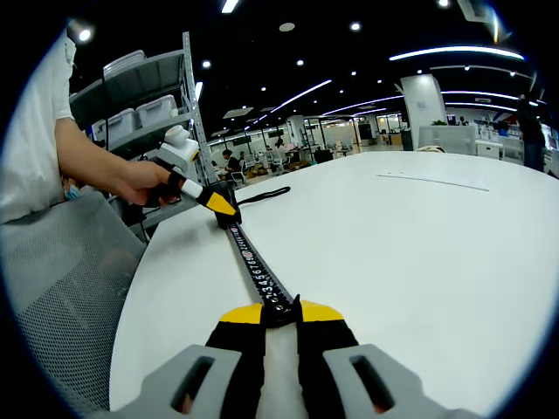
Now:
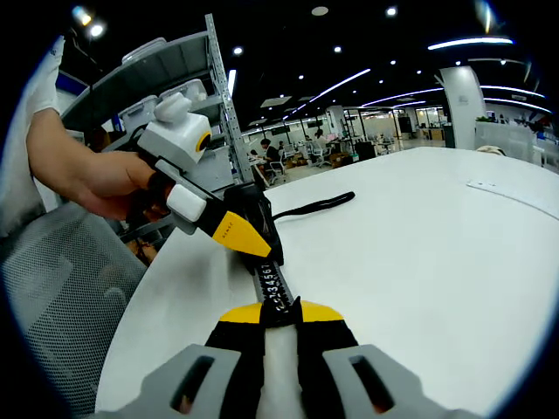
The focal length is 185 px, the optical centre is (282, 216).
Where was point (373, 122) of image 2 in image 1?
[333, 130]
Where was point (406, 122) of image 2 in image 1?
[366, 129]
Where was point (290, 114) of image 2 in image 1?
[251, 125]
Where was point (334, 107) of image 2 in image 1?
[295, 117]
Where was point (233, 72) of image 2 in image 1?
[200, 84]
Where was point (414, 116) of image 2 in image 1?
[374, 123]
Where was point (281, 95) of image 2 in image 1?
[244, 106]
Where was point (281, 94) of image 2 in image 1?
[244, 105]
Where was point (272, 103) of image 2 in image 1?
[234, 114]
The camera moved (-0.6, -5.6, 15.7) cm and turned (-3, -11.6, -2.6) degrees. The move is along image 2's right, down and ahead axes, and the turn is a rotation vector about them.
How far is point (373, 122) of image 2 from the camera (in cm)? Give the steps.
In image 1: (333, 130)
Lens distortion: too large to triangulate
Depth: about 463.9 cm
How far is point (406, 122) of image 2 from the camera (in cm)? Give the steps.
In image 1: (366, 129)
Lens distortion: too large to triangulate
Depth: about 433.1 cm
